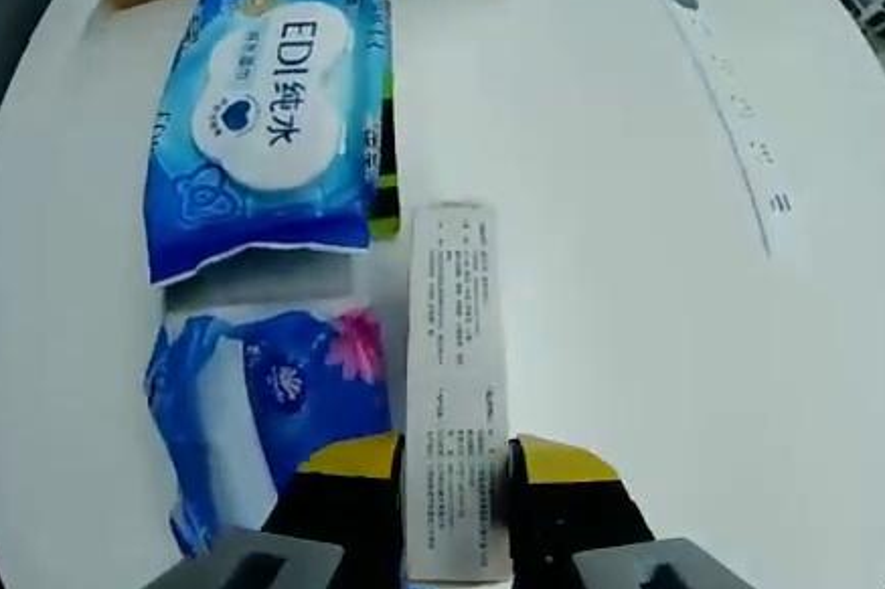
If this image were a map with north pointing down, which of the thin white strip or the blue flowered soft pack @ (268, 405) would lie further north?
the blue flowered soft pack
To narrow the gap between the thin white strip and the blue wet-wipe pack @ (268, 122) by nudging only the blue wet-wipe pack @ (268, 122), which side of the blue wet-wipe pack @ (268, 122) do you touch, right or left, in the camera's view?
left
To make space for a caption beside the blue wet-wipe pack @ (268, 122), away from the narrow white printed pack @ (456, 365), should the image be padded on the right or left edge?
left
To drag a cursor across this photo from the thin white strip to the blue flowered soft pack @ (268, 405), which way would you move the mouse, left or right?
left
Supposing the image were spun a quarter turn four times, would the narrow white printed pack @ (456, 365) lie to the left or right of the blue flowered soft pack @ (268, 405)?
right
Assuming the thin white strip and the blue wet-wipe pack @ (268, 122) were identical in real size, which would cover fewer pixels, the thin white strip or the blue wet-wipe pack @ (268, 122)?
the thin white strip
